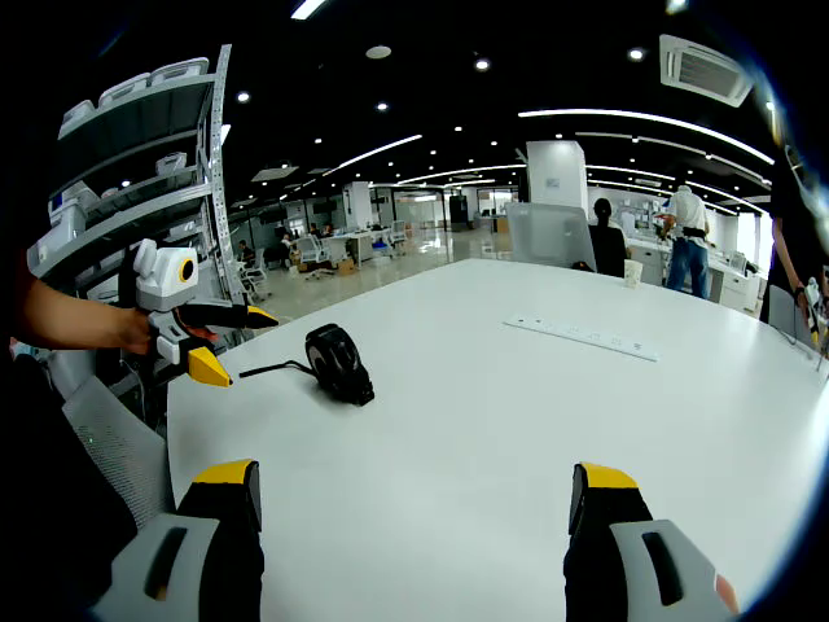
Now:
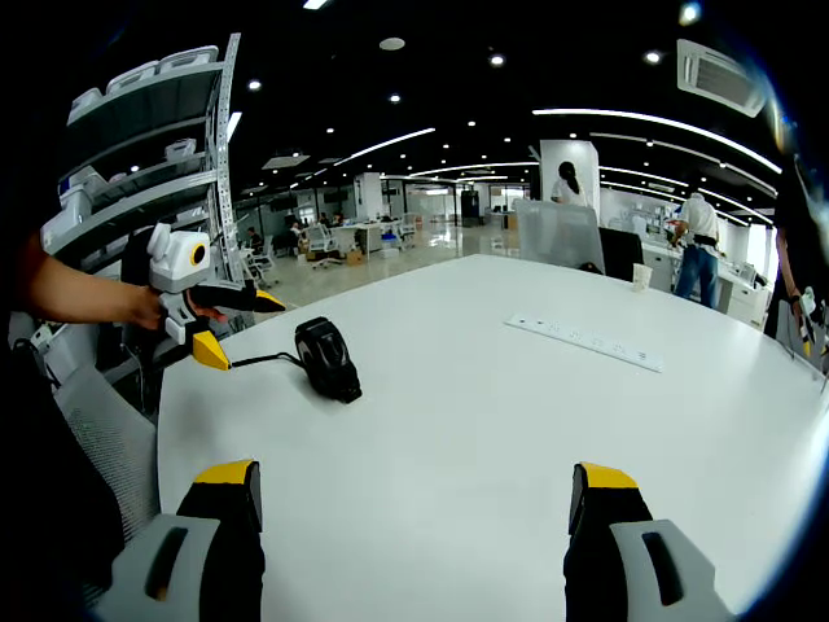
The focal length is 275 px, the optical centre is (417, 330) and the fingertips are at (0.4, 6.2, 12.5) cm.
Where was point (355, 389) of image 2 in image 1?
[368, 391]
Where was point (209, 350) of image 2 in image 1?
[207, 366]
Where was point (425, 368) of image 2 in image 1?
[432, 369]
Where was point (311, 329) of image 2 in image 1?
[323, 335]
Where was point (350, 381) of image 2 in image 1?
[363, 384]
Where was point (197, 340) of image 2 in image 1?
[193, 356]
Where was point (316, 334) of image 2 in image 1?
[329, 340]
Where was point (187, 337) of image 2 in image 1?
[181, 355]
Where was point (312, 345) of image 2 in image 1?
[325, 350]
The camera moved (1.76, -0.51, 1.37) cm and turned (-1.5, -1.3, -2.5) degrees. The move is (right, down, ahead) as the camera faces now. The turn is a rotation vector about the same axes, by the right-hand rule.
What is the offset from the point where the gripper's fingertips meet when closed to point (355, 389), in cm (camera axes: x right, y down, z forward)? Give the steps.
In image 1: (368, 391)
Lens distortion: too large to triangulate
Estimated depth ≈ 31.4 cm
Right of the camera ≈ -7.4 cm
Down from the camera ≈ 6.9 cm
From the fingertips = (right, down, depth) − fingertips = (-7.4, 6.9, 31.4) − (0.4, 6.2, 12.5) = (-7.8, 0.7, 18.9) cm
Would the fingertips close on that exact spot? no
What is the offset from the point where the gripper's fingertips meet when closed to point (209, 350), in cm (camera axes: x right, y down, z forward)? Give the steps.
In image 1: (207, 366)
Lens distortion: too large to triangulate
Estimated depth ≈ 20.4 cm
Right of the camera ≈ -19.7 cm
Down from the camera ≈ 1.9 cm
From the fingertips = (right, down, depth) − fingertips = (-19.7, 1.9, 20.4) − (0.4, 6.2, 12.5) = (-20.1, -4.3, 7.9) cm
Would the fingertips close on that exact spot? no
